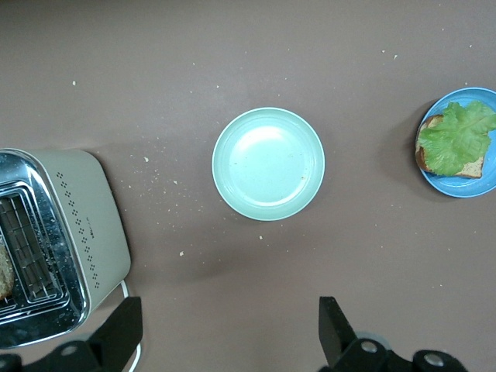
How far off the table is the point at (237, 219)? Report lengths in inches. 0 inches
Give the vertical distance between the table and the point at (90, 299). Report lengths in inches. 7 inches
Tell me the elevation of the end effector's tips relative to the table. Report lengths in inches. 15 inches
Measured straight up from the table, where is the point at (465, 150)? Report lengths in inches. 2 inches
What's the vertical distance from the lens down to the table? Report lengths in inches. 22 inches
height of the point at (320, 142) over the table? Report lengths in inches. 1 inch
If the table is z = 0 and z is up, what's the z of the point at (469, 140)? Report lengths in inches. 2 inches
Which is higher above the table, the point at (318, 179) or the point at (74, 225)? The point at (74, 225)
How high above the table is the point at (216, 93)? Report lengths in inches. 0 inches
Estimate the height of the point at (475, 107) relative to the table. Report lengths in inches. 2 inches
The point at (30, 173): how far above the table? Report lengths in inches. 7 inches
